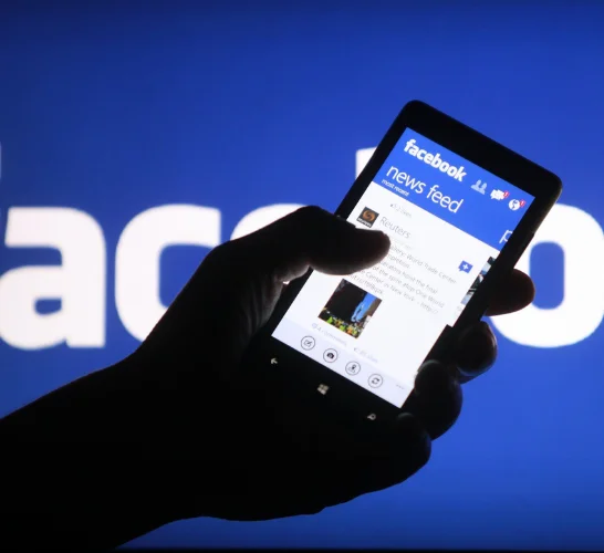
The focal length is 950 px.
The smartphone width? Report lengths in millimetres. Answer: Around 69 mm.
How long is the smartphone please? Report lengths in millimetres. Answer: Around 123 mm.
